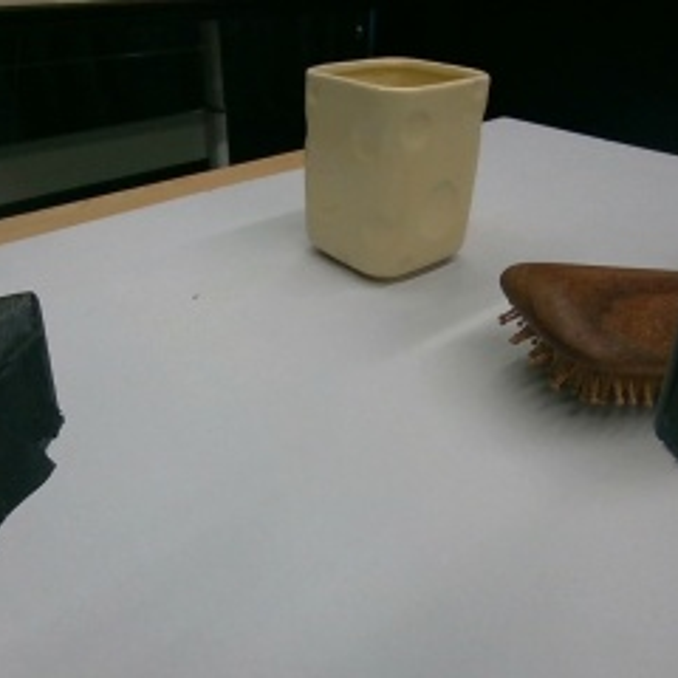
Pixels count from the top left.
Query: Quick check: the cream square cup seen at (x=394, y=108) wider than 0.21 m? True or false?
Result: False
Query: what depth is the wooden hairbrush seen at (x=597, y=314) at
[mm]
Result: The wooden hairbrush seen at (x=597, y=314) sits about 257 mm away.
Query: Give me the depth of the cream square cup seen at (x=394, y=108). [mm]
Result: Roughly 304 mm.
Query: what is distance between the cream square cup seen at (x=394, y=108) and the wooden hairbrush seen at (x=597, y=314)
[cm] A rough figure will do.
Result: 14 cm
